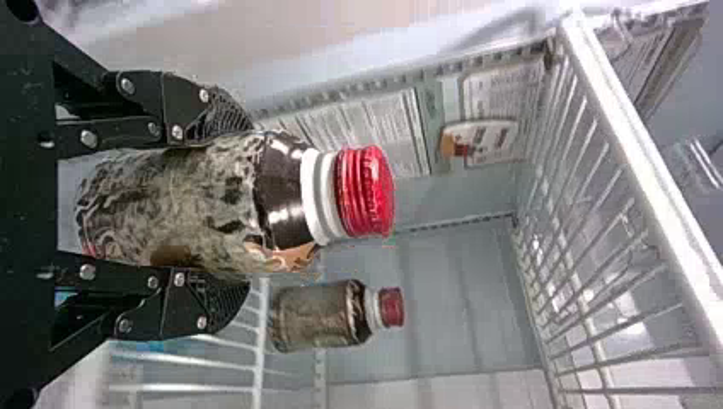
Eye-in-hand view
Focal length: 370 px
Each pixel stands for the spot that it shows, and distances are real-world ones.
the spot at pixel column 270, row 285 ↔ the spot at pixel column 416, row 385 distance:
22.3 cm
more distant: the spot at pixel column 416, row 385 or the spot at pixel column 606, row 372:
the spot at pixel column 416, row 385
camera-to-spot at pixel column 140, row 33 distance:
24.3 cm
farther from viewpoint the spot at pixel column 403, row 237 vs the spot at pixel column 328, row 120:
the spot at pixel column 403, row 237
